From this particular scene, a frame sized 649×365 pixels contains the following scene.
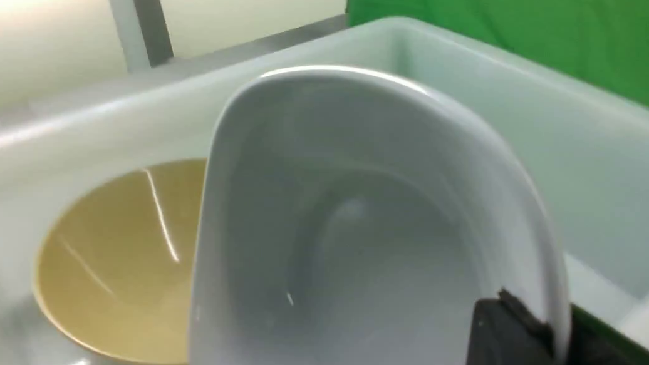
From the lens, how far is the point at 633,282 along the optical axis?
0.52m

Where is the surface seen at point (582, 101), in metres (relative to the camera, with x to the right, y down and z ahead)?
(0.222, -0.070, 0.497)

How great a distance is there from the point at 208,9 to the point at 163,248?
2.780 feet

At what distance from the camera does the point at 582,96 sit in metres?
0.50

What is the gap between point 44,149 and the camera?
1.503ft

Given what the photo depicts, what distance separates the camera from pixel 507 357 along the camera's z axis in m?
0.09

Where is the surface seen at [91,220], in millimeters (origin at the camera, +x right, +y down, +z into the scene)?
(-196, 32, 477)

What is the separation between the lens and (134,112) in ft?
1.62

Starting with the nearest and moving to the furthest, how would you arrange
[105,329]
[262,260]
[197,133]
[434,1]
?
[262,260], [105,329], [197,133], [434,1]

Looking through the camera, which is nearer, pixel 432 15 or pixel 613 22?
pixel 613 22

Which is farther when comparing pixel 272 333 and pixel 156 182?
pixel 156 182

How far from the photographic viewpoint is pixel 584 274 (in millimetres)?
536

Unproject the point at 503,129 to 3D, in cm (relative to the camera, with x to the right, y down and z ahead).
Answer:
(17.9, -5.3, 57.4)

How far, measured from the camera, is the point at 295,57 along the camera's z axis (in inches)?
23.47

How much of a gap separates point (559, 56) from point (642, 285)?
22.3 centimetres

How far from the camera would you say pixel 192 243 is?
1.692 feet

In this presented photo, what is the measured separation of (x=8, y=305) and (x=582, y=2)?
0.56m

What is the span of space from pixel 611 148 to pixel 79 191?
0.45 m

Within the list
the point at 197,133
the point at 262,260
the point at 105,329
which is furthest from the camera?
the point at 197,133

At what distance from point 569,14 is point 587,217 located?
18.7 centimetres

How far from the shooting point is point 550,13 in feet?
1.77

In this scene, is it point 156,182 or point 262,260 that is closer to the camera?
point 262,260

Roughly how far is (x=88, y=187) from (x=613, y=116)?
44.7cm
